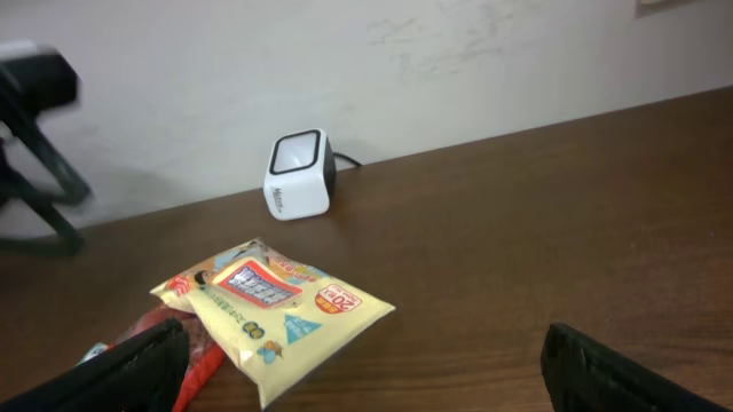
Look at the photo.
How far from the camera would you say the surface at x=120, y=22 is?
Depth: 550 mm.
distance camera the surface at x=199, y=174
Estimated at 671 mm.
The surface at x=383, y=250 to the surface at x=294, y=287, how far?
About 115 mm.
